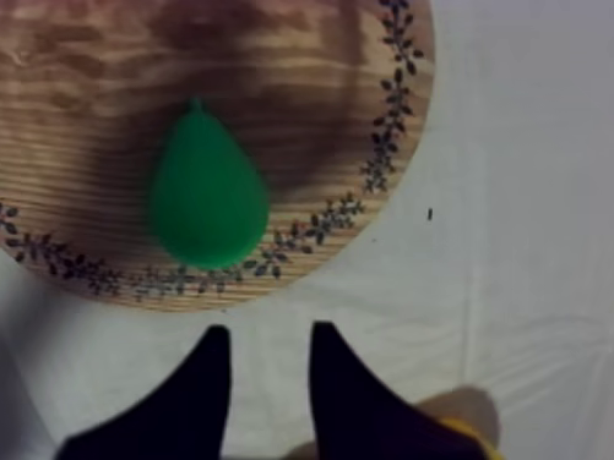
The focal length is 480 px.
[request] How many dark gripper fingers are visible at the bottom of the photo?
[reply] Two
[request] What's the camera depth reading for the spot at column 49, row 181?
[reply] 241 millimeters
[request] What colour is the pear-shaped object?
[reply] Green
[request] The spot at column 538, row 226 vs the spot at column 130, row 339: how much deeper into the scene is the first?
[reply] 50 millimeters
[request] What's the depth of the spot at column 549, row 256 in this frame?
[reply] 350 millimeters
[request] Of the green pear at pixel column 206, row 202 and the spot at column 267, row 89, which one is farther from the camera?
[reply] The spot at column 267, row 89
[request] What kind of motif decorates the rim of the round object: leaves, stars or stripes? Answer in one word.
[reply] Leaves
